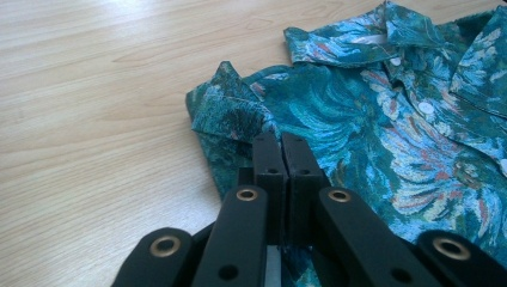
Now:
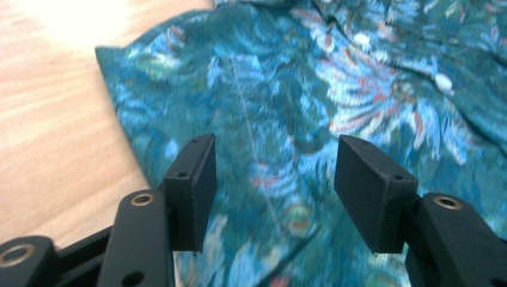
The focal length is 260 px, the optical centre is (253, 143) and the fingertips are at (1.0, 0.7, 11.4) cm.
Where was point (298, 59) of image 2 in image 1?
[366, 128]
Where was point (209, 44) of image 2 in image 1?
[285, 101]
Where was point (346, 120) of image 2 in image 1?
[409, 196]
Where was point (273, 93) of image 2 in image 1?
[344, 163]
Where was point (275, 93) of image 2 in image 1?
[346, 164]
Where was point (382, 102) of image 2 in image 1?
[444, 182]
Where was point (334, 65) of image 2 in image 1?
[398, 133]
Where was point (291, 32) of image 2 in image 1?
[361, 99]
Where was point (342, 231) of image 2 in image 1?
out of view
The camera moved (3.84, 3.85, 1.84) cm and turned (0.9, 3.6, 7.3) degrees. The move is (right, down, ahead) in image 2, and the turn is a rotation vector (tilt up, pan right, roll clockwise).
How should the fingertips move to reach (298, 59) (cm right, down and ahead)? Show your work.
In image 1: (366, 128)
Lens distortion: small
Corrected for the turn = (366, 128) rotated by (-0.9, -3.6, -7.3) degrees = (345, 120)
Shift in y = 120 - 59 = 61 px
Pixels from centre = 120 - 143 = -23 px
Depth = (focal length * move down - pixels from centre * move ahead) / shift = (260 * 3.85 - (-23) * 1.84) / 61 = (1001 - (-42.32)) / 61 = 1043.32 / 61 = 17.1 cm
Right of the camera = (x - centre x) * depth / focal length = (298 - 253) * 17.1 / 260 = 3.0 cm
Down from the camera = (y - centre y) * depth / focal length = (59 - 143) * 17.1 / 260 = -5.5 cm
Offset = (right, down, depth) - fingertips = (3.0, -5.5, 17.1) - (1.0, 0.7, 11.4) = (2.0, -6.2, 5.7) cm
Between the fingers? no
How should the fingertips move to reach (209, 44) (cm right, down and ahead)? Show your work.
In image 1: (285, 101)
Lens distortion: small
Corrected for the turn = (285, 101) rotated by (-0.9, -3.6, -7.3) degrees = (263, 103)
Shift in y = 103 - 44 = 59 px
Pixels from centre = 103 - 143 = -40 px
Depth = (focal length * move down - pixels from centre * move ahead) / shift = (260 * 3.85 - (-40) * 1.84) / 59 = (1001 - (-73.6)) / 59 = 1074.6 / 59 = 18.2 cm
Right of the camera = (x - centre x) * depth / focal length = (209 - 253) * 18.2 / 260 = -3.1 cm
Down from the camera = (y - centre y) * depth / focal length = (44 - 143) * 18.2 / 260 = -6.9 cm
Offset = (right, down, depth) - fingertips = (-3.1, -6.9, 18.2) - (1.0, 0.7, 11.4) = (-4.1, -7.6, 6.8) cm
Between the fingers? no
